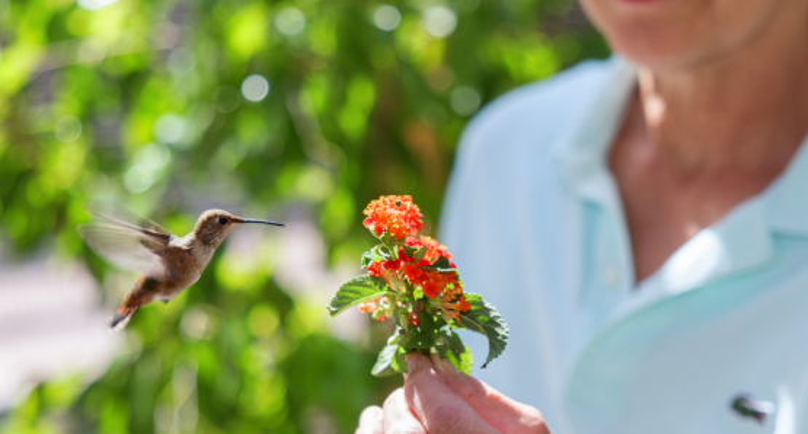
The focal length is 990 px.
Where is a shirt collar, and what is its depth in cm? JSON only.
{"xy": [594, 130], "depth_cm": 72.6}
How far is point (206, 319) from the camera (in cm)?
80.3
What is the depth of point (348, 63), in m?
0.745
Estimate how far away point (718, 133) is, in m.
0.645
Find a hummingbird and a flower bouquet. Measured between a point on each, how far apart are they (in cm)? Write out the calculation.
Hummingbird: at (157, 252), depth ≈ 42.5 cm
Flower bouquet: at (417, 293), depth ≈ 37.7 cm
Difference across the image ≈ 11.2 cm
Depth difference = 42.5 - 37.7 = 4.8 cm
Straight-line distance = sqrt(difference across the image^2 + depth difference^2) = sqrt(11.2^2 + 4.8^2) = 12.2 cm
